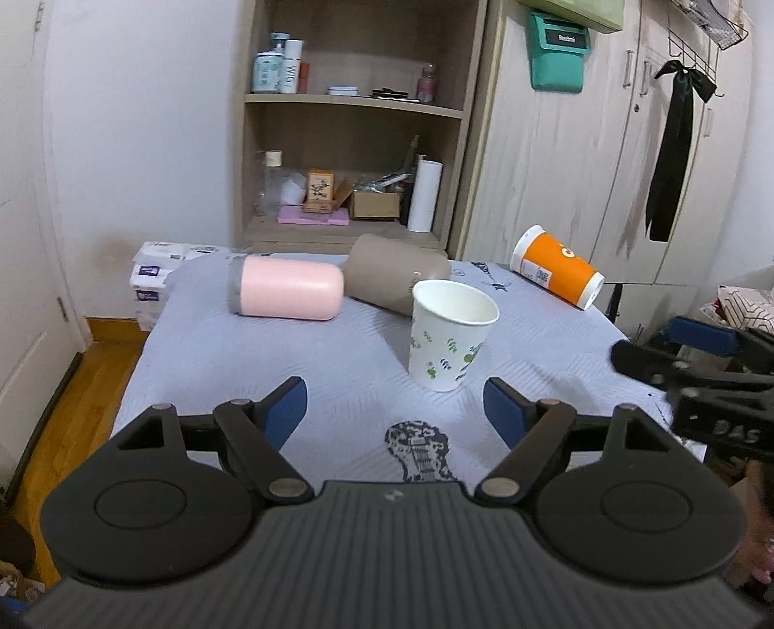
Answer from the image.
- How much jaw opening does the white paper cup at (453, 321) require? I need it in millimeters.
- 60 mm
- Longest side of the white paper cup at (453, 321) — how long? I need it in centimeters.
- 9.5 cm
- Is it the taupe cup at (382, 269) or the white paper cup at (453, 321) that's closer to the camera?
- the white paper cup
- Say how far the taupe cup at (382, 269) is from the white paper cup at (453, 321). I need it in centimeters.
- 13.7 cm
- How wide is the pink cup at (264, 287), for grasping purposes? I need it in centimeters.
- 5.9 cm
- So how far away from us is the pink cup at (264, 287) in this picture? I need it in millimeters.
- 335 mm
